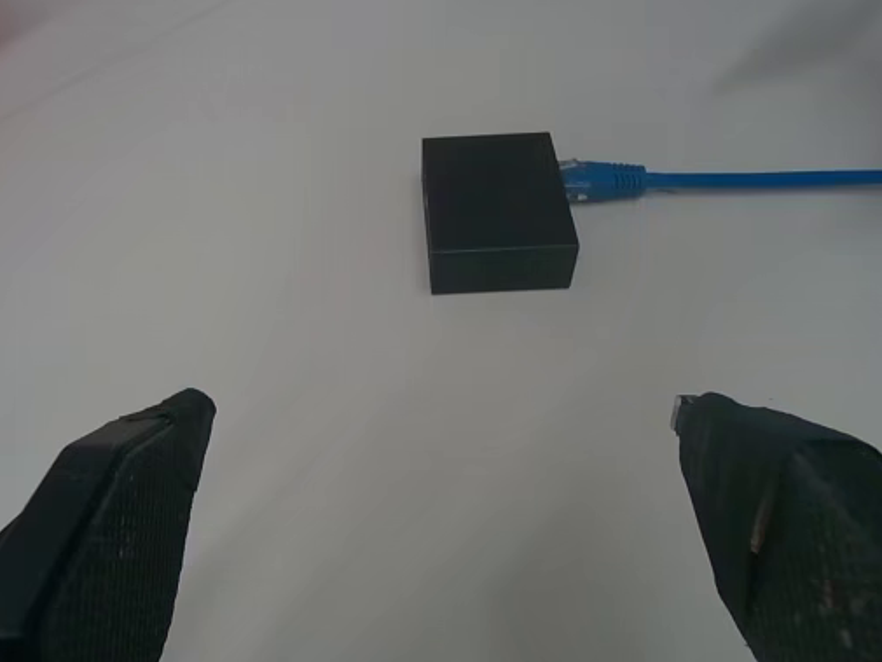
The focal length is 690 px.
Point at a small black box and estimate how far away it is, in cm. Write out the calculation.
Pixel: (502, 234)
Opposite edges: (426, 217), (568, 209)
Size in pixels = √((568 − 426)² + (217 − 209)²) = 142 px
True size ≈ 4.3 cm
Depth = focal length × true size / size in pixels = 690 × 4.3 / 142 = 20.9 cm
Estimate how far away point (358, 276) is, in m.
0.219
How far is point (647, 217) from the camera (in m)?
0.226
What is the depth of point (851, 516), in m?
0.064
